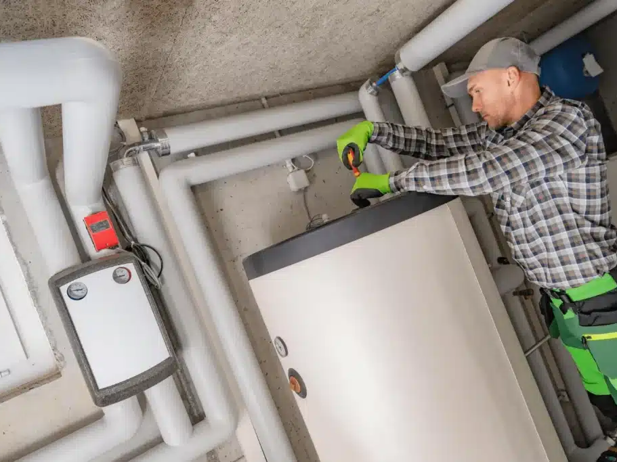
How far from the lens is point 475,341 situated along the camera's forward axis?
42.8 inches

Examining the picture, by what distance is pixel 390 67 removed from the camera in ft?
6.06

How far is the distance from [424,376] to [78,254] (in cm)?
97

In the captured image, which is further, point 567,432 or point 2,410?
point 567,432

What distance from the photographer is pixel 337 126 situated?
5.33 feet

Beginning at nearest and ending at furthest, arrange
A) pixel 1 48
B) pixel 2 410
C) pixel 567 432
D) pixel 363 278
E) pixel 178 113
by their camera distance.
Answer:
pixel 1 48 < pixel 363 278 < pixel 2 410 < pixel 178 113 < pixel 567 432

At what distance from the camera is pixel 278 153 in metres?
1.49

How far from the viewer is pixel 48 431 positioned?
1253 mm

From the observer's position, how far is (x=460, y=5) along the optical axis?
1.30 m

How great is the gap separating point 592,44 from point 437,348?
211cm

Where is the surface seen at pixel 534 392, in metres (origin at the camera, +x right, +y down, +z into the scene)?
(0.61, 0.44, 1.18)

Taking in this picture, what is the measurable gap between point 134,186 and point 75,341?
1.50 feet

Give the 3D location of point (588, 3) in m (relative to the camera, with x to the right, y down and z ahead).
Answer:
(1.17, -0.95, 1.82)

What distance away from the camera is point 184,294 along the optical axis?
135 cm

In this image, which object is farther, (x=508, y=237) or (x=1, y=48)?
(x=508, y=237)

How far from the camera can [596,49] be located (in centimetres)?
225

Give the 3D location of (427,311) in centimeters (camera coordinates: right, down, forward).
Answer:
(28, 19, 104)

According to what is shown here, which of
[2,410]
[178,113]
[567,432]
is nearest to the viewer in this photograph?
[2,410]

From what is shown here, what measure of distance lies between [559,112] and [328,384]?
912 millimetres

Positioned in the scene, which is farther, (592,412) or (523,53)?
(592,412)

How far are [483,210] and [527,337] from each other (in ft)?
2.04

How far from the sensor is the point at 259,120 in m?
1.47

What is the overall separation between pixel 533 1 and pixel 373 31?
71 centimetres
